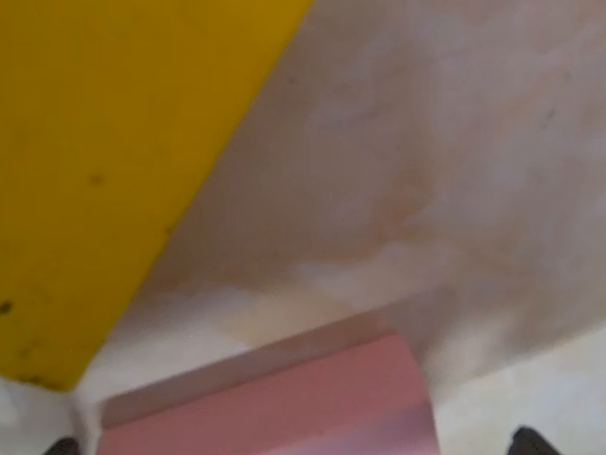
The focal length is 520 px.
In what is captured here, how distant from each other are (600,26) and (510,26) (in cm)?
1.5

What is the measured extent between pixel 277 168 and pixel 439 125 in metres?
0.026

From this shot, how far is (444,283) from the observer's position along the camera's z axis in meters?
0.100

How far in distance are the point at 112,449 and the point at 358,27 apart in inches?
3.22

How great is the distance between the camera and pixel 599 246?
0.339 feet

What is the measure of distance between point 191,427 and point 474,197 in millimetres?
64

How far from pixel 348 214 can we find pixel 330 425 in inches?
1.38

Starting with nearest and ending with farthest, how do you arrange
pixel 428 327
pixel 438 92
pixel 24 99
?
1. pixel 24 99
2. pixel 438 92
3. pixel 428 327

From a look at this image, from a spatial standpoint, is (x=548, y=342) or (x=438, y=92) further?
(x=548, y=342)

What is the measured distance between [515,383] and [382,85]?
0.246 ft

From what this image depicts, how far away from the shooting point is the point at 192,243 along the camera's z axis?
0.276 feet

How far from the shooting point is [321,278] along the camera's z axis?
0.093 metres

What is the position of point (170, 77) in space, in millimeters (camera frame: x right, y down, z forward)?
(-15, -16, 57)

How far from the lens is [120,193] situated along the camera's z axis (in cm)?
6.2

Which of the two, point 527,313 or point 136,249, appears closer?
point 136,249

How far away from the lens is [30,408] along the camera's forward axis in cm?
9.5

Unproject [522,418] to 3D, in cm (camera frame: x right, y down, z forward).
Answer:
(5.0, 4.0, 12.6)

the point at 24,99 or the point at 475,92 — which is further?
the point at 475,92

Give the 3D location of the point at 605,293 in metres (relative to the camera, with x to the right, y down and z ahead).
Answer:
(0.061, 0.012, 0.110)

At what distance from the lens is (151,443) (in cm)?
9.8

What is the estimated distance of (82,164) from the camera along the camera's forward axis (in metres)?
0.060

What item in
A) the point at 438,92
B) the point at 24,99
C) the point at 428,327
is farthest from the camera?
the point at 428,327

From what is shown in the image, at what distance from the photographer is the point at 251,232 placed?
3.36 inches
